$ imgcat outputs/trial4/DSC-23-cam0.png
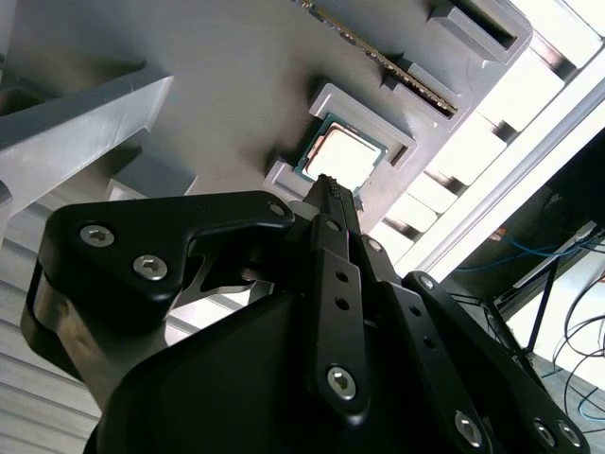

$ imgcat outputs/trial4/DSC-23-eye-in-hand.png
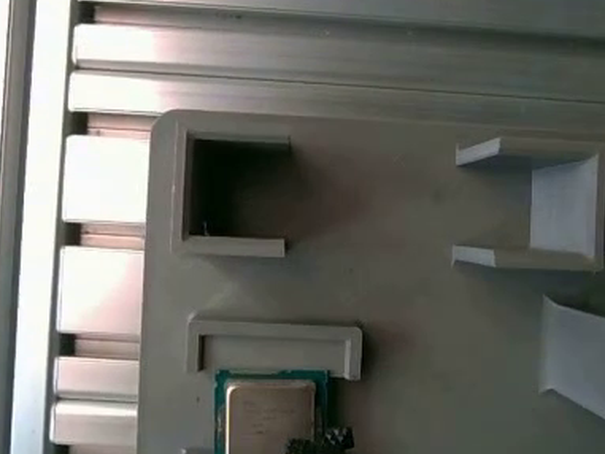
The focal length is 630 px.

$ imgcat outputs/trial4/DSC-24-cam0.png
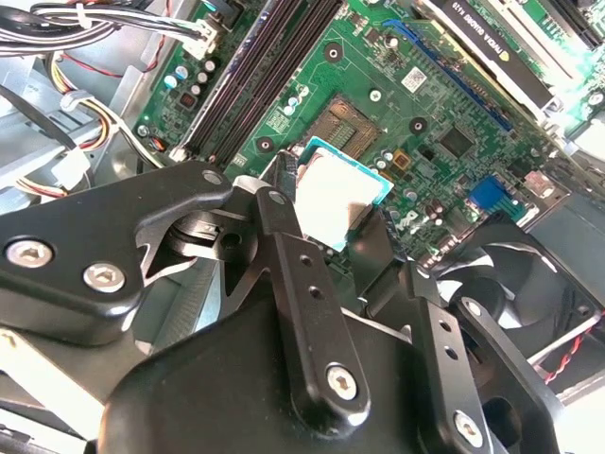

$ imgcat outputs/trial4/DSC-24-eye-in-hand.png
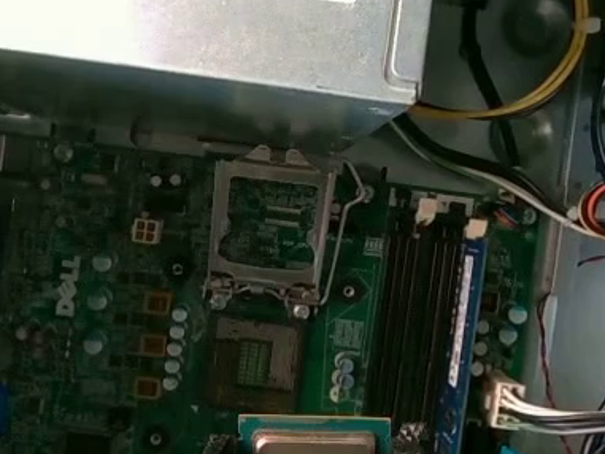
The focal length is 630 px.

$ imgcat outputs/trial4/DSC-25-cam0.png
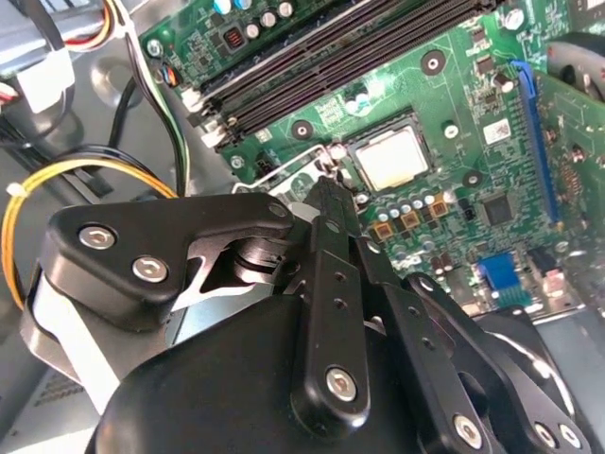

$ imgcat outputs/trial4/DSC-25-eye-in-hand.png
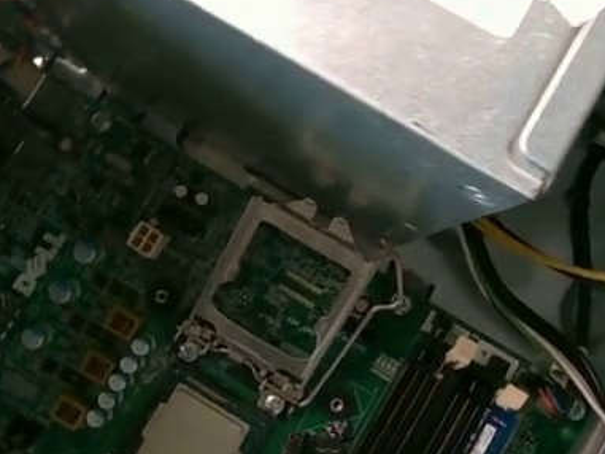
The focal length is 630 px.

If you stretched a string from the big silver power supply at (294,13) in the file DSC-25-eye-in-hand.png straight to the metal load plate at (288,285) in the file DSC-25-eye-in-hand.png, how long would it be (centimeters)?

14.8 centimetres

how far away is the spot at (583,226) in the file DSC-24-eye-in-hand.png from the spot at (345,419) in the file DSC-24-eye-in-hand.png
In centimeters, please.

16.3 centimetres

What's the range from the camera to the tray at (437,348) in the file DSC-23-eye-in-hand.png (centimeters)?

22.5 centimetres

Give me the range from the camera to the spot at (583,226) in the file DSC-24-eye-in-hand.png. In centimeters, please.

26.7 centimetres

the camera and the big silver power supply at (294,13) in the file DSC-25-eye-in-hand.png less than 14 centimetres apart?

yes

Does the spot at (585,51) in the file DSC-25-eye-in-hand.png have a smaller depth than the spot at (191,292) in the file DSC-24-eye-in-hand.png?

yes

